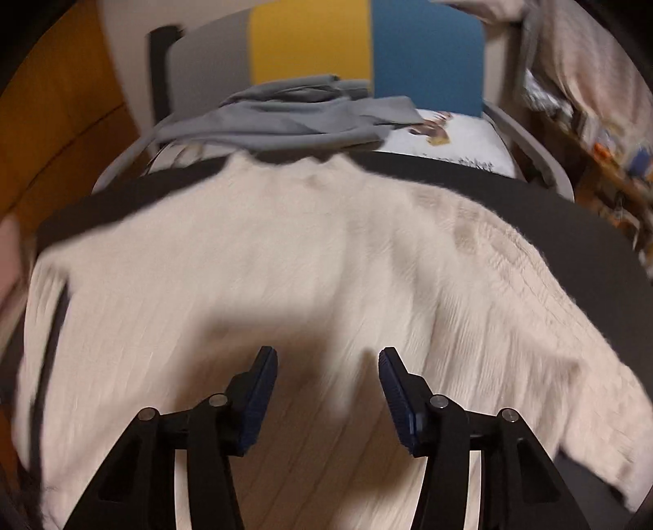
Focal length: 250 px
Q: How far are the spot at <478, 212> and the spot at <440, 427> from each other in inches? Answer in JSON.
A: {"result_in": 7}
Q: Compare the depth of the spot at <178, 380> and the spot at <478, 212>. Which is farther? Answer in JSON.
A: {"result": "spot at <478, 212>"}
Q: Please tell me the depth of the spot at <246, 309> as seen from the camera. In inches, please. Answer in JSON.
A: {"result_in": 6}
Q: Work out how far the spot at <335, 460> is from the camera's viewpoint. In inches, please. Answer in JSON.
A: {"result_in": 4}
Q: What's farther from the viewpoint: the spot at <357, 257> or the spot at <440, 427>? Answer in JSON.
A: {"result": "spot at <357, 257>"}
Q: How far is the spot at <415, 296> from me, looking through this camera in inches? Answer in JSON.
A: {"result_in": 6}
